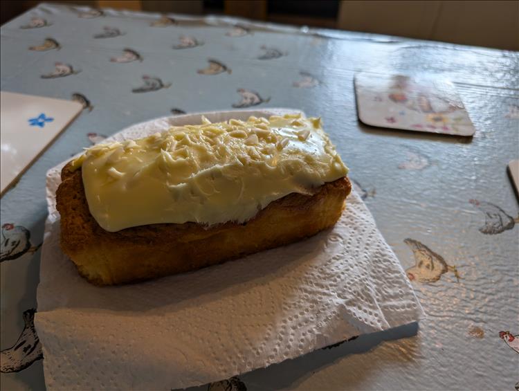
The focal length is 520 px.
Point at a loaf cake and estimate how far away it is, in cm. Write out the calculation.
Position in the image: (197, 196)
Edge pixels: (62, 225), (344, 167)
Apparent size = sqrt((344 - 62)^2 + (225 - 167)^2) = 288 px
True size ≈ 14.9 cm
Depth = focal length * true size / apparent size = 520 * 14.9 / 288 = 26.9 cm
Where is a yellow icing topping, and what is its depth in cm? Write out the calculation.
Position in the image: (205, 171)
Edge pixels: (85, 189), (336, 152)
Apparent size = sqrt((336 - 85)^2 + (189 - 152)^2) = 254 px
True size ≈ 13.1 cm
Depth = focal length * true size / apparent size = 520 * 13.1 / 254 = 26.8 cm
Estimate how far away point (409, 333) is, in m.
0.265
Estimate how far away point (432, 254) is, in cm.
30.3
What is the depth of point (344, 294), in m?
0.263
